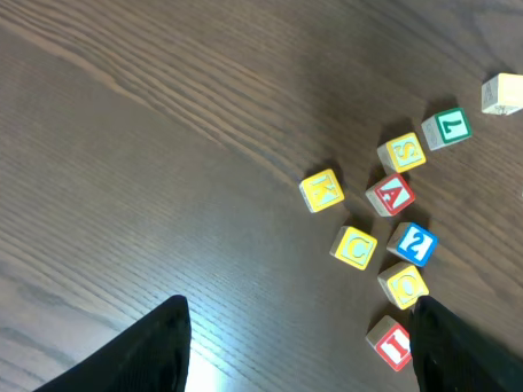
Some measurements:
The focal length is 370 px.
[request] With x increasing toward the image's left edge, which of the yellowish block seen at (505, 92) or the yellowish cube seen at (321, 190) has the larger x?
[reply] the yellowish cube
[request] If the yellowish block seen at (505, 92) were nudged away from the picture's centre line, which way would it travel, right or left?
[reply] right
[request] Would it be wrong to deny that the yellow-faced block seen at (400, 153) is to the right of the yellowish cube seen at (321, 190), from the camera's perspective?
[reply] yes
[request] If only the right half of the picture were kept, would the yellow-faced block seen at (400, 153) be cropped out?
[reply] no
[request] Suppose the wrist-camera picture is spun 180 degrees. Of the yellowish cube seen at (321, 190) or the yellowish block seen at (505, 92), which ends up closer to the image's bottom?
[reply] the yellowish block
